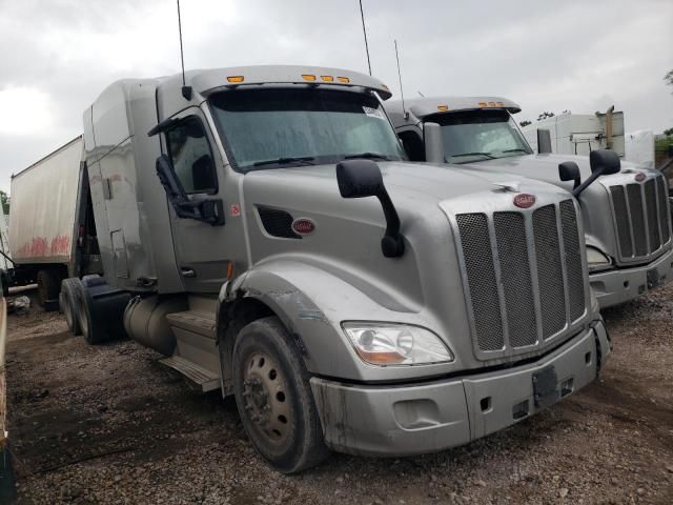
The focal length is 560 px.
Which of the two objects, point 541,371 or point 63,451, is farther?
point 63,451

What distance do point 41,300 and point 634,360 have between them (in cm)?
1224

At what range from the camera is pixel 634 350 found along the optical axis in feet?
17.6

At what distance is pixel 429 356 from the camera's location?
9.37 feet

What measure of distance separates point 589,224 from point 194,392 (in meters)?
4.36

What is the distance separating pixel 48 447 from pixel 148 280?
1.69 meters

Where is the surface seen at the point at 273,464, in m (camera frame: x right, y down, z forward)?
(-0.39, 1.31, 3.47)

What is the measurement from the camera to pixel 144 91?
201 inches

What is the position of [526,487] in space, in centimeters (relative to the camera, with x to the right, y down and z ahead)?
(105, 130, 312)

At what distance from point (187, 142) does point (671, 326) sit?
17.2ft

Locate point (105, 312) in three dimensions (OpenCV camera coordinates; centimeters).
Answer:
(-335, 88, 817)

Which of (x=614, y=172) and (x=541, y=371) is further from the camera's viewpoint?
(x=614, y=172)

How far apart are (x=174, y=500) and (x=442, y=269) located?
2078mm

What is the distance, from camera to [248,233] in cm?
403

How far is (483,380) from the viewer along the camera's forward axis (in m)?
2.87

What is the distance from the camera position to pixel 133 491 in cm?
347

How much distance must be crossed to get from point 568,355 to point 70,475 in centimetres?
329

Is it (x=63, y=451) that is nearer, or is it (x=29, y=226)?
(x=63, y=451)

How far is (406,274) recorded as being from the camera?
10.0 ft

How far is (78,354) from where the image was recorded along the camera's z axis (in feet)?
25.7

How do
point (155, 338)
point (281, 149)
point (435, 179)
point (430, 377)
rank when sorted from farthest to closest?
1. point (155, 338)
2. point (281, 149)
3. point (435, 179)
4. point (430, 377)

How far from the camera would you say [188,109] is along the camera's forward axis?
4.41m

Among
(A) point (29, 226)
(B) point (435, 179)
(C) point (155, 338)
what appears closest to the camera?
(B) point (435, 179)
